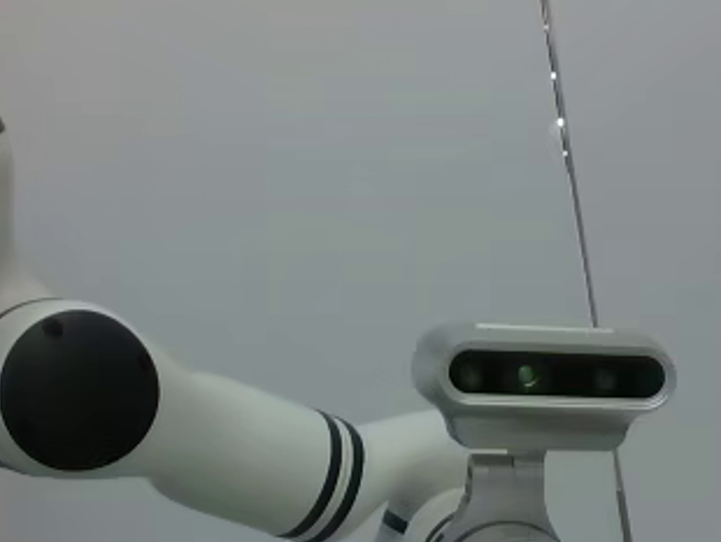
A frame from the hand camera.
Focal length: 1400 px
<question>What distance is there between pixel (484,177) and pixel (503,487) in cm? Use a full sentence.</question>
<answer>The vector from pixel (484,177) to pixel (503,487) has a length of 36.6 cm.</answer>
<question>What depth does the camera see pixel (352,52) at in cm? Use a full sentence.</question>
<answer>The depth at pixel (352,52) is 89.6 cm.</answer>
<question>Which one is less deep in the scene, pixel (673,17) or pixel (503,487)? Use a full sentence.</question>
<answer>Checking pixel (673,17) against pixel (503,487), the one with less depth is pixel (503,487).</answer>
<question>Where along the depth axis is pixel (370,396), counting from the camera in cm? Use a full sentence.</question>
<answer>Pixel (370,396) appears at a camera distance of 87.6 cm.</answer>
